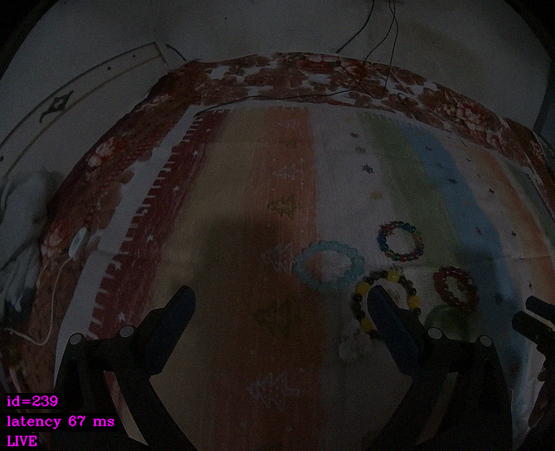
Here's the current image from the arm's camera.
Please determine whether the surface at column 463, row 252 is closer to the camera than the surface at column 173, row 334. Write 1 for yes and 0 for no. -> 0
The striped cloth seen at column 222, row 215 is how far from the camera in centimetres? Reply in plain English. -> That's 26.1 cm.
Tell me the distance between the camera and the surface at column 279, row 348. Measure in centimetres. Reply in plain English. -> Depth: 16.7 cm.
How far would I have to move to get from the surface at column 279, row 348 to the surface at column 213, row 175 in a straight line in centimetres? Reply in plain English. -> 25.5 cm or so.
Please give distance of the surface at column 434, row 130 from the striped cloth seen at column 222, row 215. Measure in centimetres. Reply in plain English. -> Looks like 60.7 cm.
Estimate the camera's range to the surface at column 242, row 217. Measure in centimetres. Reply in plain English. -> Around 25.9 cm.
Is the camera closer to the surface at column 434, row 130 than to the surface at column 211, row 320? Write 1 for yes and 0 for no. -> 0
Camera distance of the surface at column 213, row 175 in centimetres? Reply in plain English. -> Around 30.8 cm.
